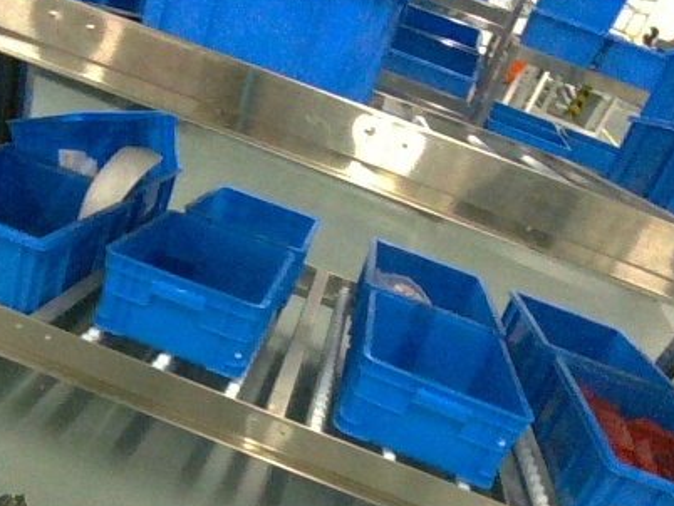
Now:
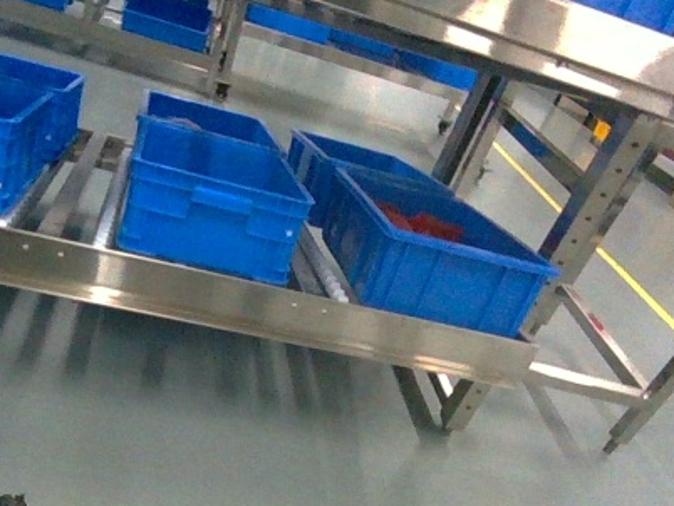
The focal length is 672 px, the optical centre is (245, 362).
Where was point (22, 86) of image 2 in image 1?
[267, 245]
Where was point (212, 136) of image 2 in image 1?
[434, 311]
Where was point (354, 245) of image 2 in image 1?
[565, 450]
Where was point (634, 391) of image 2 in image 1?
out of view
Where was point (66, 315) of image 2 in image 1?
hidden
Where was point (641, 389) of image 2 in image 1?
out of view
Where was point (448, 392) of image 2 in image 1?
out of view
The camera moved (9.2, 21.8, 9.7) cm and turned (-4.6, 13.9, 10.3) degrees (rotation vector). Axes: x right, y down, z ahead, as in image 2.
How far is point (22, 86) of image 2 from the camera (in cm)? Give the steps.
In image 1: (267, 245)
Lens distortion: small
Without the rotation = (267, 245) rotated by (4.6, -13.9, -10.3) degrees = (74, 198)
Shift in y = 198 − 86 = 112 px
Pixels from centre = 198 − 362 = -164 px
Depth = (focal length × move down − pixels from centre × move ahead) ÷ shift = (672 × 21.8 − (-164) × 9.7) ÷ 112 = (14649.6 − (-1590.8)) ÷ 112 = 16240.4 ÷ 112 = 145.0 cm
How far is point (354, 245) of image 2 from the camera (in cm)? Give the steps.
In image 1: (565, 450)
Lens distortion: small
Without the rotation = (565, 450) rotated by (4.6, -13.9, -10.3) degrees = (387, 351)
Shift in y = 351 − 245 = 106 px
Pixels from centre = 351 − 362 = -11 px
Depth = (focal length × move down − pixels from centre × move ahead) ÷ shift = (672 × 21.8 − (-11) × 9.7) ÷ 106 = (14649.6 − (-106.7)) ÷ 106 = 14756.3 ÷ 106 = 139.2 cm
